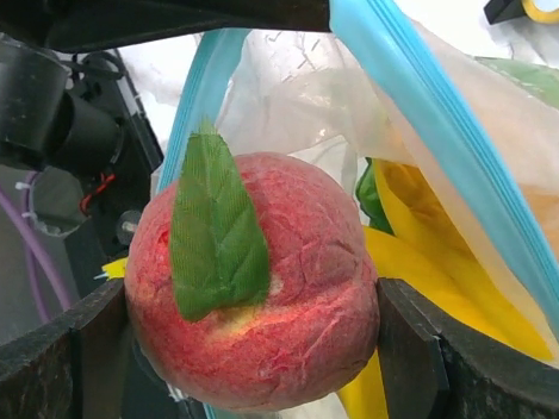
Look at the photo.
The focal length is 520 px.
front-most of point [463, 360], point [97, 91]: Point [463, 360].
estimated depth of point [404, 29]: 3.6 inches.
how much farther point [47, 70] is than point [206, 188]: 9.9 inches.
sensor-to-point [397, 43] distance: 3.6 inches.
